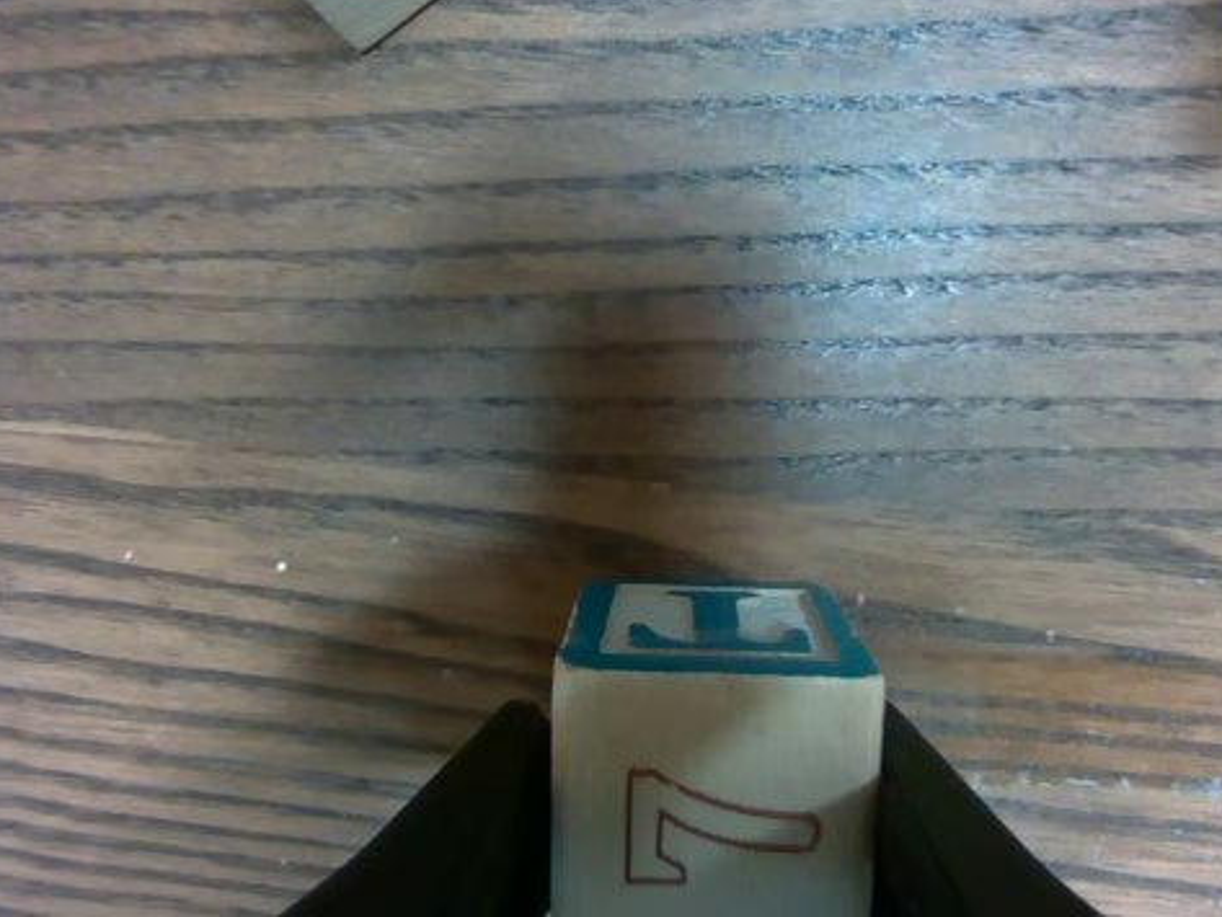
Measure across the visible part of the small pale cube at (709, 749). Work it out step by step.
Physical span ≈ 2.9 cm
Endpoints: (554, 749), (879, 749)
Apparent span = 879 - 554 = 325 px
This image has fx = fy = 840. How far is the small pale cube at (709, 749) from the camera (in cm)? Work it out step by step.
Distance from the camera = focal length × physical span / apparent span = 840 × 2.9 / 325 = 7.5 cm
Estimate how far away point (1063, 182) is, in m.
0.10
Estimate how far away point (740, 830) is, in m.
0.08
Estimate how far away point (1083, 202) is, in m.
0.10
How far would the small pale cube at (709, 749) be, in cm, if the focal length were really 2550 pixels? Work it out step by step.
Distance from the camera = focal length × physical span / apparent span = 2550 × 2.9 / 325 = 22.8 cm
